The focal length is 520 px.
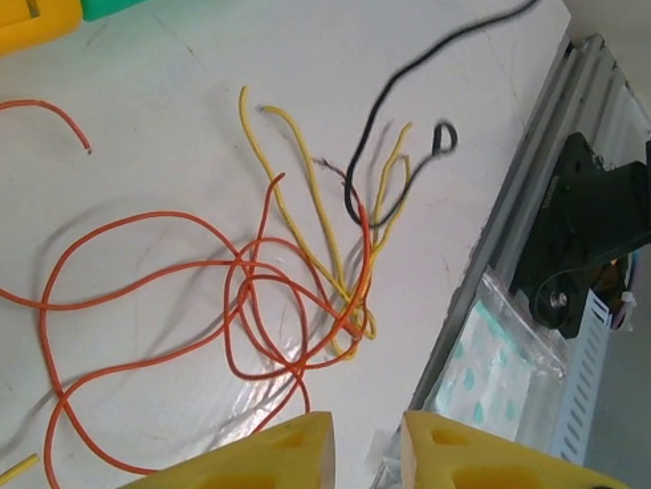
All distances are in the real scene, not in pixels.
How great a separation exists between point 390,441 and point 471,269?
125 mm

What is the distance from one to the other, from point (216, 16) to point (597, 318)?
35.7 cm

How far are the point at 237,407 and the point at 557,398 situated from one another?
23.6cm

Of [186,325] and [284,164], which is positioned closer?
[186,325]

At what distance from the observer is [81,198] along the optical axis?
0.194 m

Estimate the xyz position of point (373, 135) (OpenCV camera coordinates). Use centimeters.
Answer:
(2.8, -6.3, 30.0)

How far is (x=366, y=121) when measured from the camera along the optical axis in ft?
0.984

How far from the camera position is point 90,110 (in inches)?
8.05

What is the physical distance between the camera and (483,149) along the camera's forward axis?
36.9cm

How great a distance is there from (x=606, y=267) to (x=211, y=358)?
370mm

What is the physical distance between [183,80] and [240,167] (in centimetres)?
4.5

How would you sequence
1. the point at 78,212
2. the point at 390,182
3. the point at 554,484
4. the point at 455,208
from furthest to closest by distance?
the point at 455,208, the point at 390,182, the point at 78,212, the point at 554,484

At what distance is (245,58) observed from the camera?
0.846ft

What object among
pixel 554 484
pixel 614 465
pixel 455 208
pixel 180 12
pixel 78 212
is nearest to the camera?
pixel 554 484

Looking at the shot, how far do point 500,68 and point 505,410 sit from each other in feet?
0.885

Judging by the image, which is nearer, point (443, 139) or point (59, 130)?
point (59, 130)

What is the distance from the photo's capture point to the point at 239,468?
0.072 m

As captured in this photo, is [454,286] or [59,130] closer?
[59,130]

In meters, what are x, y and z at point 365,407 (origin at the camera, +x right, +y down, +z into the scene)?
(0.019, 0.077, 0.247)

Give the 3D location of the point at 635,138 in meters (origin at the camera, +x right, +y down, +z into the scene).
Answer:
(0.358, -0.123, 0.577)

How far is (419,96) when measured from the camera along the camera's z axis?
13.27 inches

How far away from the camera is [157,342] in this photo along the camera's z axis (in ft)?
0.645

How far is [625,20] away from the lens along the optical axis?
57.4 cm
